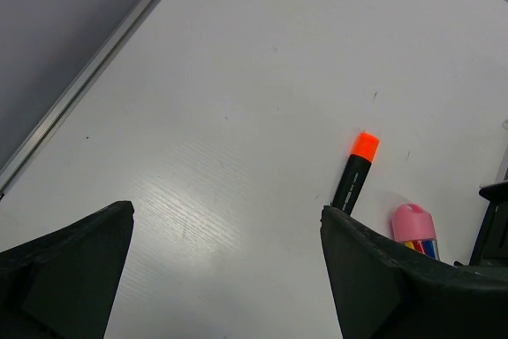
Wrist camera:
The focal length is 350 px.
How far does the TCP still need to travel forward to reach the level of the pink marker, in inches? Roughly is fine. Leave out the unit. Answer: 4
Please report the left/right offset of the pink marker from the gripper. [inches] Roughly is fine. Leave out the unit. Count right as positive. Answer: +8
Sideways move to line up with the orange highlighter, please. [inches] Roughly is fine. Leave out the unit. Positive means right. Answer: +5
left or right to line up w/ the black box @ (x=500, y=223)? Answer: right
